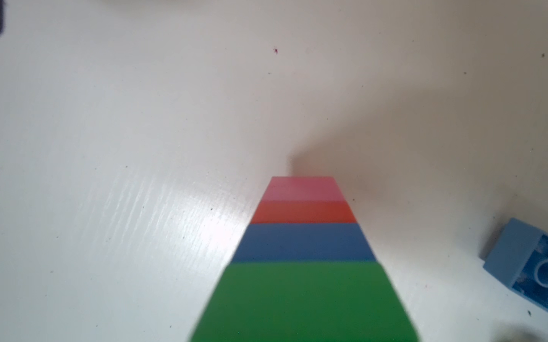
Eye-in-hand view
The z-distance from the camera to the spot at (46,206) is 156 millimeters.
The spot at (293,143) lies at roughly 139 millimeters from the camera.
In camera coordinates, the spot at (291,39) has a depth of 133 millimeters.
The straight-line distance between the spot at (291,39) and the spot at (290,151) is 56 millimeters.
The spot at (138,241) and the spot at (453,138) sit about 182 millimeters from each other.
